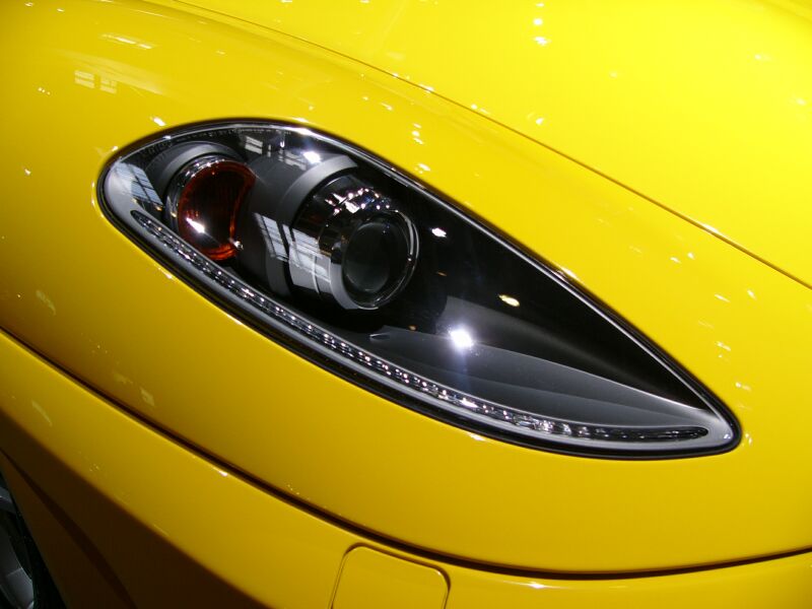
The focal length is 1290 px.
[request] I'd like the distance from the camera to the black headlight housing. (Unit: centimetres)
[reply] 106.6 centimetres
